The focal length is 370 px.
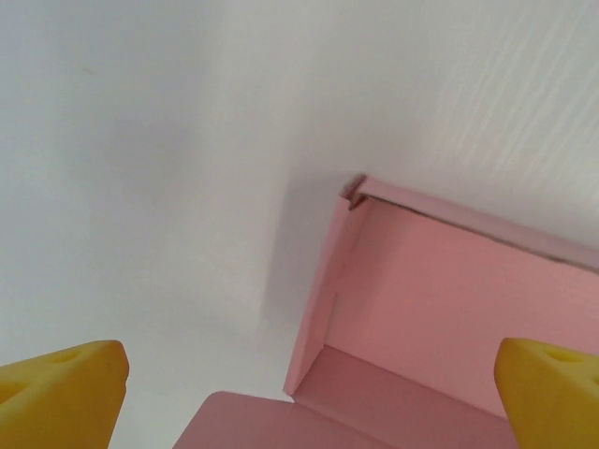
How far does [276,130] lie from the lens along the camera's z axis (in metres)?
0.170

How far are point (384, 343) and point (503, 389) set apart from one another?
0.103 m

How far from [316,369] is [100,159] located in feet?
0.556

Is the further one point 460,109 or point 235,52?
point 235,52

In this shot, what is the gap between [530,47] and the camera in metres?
0.128

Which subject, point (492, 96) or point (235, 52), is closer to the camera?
point (492, 96)

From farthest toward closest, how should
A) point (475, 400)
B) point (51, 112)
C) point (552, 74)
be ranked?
point (51, 112), point (475, 400), point (552, 74)

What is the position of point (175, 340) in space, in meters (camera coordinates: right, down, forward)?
(-0.081, 0.078, 0.245)

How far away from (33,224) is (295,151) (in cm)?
20.4

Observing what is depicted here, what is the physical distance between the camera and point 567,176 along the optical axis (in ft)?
0.453

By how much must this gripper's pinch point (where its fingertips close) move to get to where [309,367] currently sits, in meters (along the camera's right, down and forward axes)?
(0.004, 0.037, 0.091)

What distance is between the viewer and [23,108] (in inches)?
8.62

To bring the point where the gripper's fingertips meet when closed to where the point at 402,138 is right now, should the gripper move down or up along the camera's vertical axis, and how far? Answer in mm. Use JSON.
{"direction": "up", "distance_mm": 70}

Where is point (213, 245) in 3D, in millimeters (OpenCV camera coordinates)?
(-47, 12, 206)

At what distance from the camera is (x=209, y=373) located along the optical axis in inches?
9.68

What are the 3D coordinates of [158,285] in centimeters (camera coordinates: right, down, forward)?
(-8.8, 3.9, 23.3)

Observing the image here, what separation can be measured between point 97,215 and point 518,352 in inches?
9.10

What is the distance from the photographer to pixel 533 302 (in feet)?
0.519

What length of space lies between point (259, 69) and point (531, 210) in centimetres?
12.9

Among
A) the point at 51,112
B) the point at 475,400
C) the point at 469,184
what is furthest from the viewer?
the point at 51,112

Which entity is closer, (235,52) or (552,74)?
(552,74)

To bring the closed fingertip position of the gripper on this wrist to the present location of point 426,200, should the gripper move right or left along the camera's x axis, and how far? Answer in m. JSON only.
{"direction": "right", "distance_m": 0.054}

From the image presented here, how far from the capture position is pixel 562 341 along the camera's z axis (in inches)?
6.27

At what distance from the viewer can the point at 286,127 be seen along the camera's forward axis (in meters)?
0.169

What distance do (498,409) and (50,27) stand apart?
30.4cm

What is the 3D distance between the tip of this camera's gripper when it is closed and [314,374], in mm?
99

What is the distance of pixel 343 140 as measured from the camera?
0.162 m
